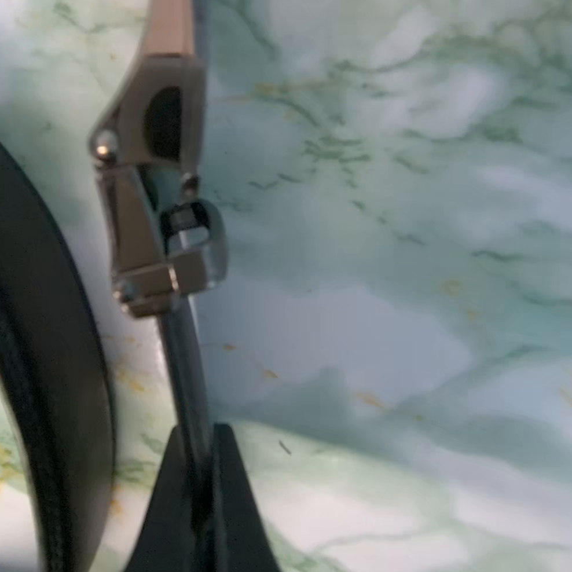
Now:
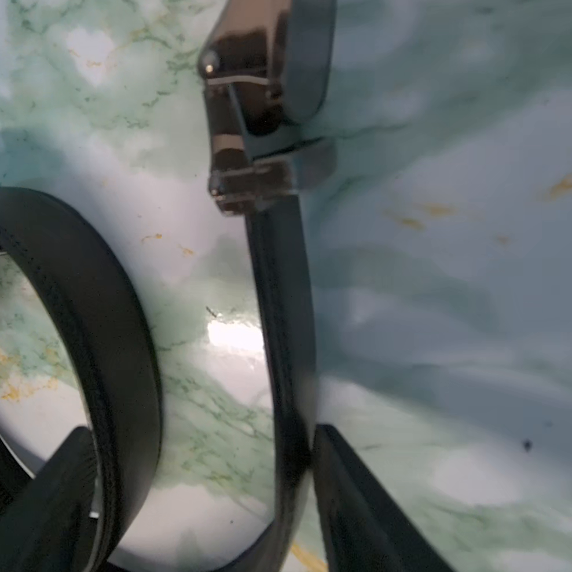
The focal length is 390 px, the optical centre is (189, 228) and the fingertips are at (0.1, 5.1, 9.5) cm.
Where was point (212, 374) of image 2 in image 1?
[268, 515]
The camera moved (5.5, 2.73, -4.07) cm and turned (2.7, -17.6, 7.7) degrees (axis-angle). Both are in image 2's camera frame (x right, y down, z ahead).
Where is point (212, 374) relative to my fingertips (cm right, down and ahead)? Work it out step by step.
In image 1: (268, 515)
Lens distortion: small
Without the rotation = (268, 515) rotated by (-2.7, 17.6, -7.7) degrees = (461, 564)
Shift in x = 461 - 212 = 249 px
Pixels from centre = 461 - 189 = 272 px
Depth = (focal length * move right - pixels from centre * move ahead) / shift = (390 * 5.5 - 272 * (-4.07)) / 249 = (2145 - (-1107.04)) / 249 = 3252.04 / 249 = 13.1 cm
Right of the camera: about 0.8 cm
Down from the camera: about 4.6 cm
Offset = (right, down, depth) - fingertips = (0.8, 4.6, 13.1) - (0.1, 5.1, 9.5) = (0.7, -0.5, 3.6) cm
Between the fingers? no
